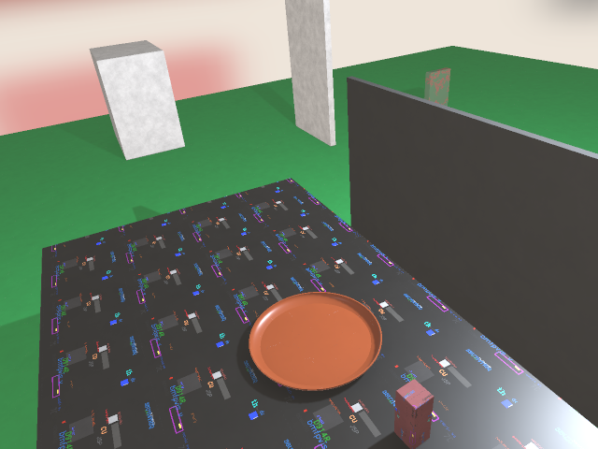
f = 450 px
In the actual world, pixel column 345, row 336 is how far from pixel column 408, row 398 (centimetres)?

Around 24.3cm.

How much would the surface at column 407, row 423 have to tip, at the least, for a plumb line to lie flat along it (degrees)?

Around 0 deg.

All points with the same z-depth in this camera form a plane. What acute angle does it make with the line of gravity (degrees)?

Around 31 deg.

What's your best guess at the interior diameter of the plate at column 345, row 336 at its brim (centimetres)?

Around 24.4cm.

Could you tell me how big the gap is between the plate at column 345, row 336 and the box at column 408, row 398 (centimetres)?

Around 10.0cm.

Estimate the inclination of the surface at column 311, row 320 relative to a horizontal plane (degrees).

Around 0 deg.

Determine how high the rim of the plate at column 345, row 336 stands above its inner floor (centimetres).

Around 1.5cm.

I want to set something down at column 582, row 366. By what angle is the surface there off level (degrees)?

Around 90 deg.

